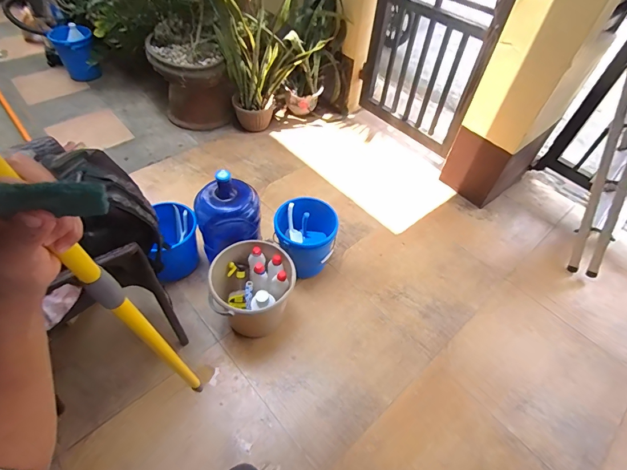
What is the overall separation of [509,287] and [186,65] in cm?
201.3

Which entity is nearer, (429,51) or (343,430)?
(343,430)

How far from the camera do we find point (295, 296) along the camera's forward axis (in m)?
1.537

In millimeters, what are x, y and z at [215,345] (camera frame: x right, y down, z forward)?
(-390, 438, 1419)

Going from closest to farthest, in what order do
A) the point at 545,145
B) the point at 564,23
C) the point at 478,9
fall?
the point at 564,23 < the point at 478,9 < the point at 545,145

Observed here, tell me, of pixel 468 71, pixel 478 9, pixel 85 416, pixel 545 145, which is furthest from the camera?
pixel 545 145

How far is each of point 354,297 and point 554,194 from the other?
163.0cm

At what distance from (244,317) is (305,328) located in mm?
253

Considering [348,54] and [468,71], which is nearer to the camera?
[468,71]

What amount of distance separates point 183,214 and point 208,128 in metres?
0.963

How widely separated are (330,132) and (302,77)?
1.280ft

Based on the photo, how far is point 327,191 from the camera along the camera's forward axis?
2.028 meters

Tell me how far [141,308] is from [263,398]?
0.596 metres

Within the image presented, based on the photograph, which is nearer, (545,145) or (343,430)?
(343,430)

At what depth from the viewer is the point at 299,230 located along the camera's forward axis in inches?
61.07

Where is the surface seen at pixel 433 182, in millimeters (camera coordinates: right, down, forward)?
(729, -320, 2198)

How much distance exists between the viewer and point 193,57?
203.1 centimetres

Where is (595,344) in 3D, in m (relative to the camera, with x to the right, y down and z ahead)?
(1.197, 0.464, 1.550)

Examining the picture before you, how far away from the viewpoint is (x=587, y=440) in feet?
4.211

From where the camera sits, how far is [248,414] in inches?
49.97

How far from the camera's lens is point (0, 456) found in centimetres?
29.2

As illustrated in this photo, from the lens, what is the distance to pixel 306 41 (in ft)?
7.080

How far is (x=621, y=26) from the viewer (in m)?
1.691
